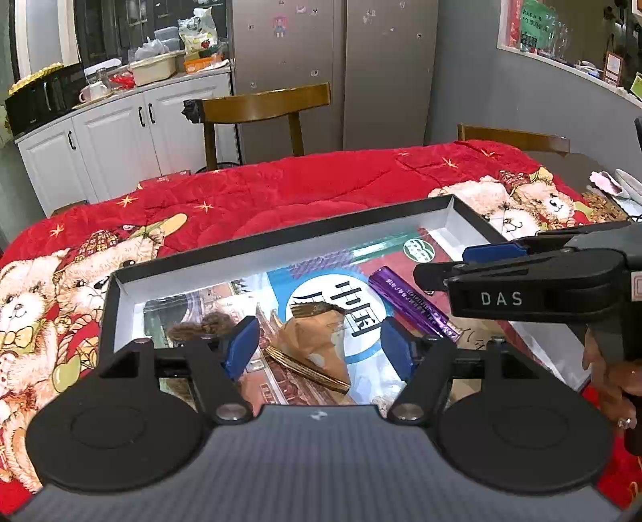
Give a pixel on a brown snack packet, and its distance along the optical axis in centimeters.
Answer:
(317, 341), 16.1 centimeters

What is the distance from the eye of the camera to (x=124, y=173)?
135.8cm

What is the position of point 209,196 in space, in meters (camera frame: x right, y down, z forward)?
(-0.137, -0.068, 0.347)

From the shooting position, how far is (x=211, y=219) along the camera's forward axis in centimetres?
31.1

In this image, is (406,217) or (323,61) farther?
(323,61)

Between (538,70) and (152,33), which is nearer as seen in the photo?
(538,70)

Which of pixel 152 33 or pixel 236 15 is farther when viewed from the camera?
pixel 152 33

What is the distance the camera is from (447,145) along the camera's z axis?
47.9 cm

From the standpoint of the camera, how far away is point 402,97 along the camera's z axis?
1.235 meters

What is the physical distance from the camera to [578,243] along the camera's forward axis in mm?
125

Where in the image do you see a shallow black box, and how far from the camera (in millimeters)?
(281, 237), 236 millimeters

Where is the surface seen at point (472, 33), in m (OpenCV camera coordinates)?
(0.664, -0.961, 0.925)

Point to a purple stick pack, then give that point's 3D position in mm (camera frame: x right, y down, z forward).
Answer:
(409, 299), at (64, 34, 209)

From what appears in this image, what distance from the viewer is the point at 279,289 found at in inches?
8.97

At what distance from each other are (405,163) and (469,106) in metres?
1.039

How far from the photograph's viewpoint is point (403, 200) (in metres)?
0.338

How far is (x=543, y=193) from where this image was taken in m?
0.368

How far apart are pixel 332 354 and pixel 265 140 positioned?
3.922 feet

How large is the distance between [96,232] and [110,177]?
1.428 m

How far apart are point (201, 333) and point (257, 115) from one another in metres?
0.841
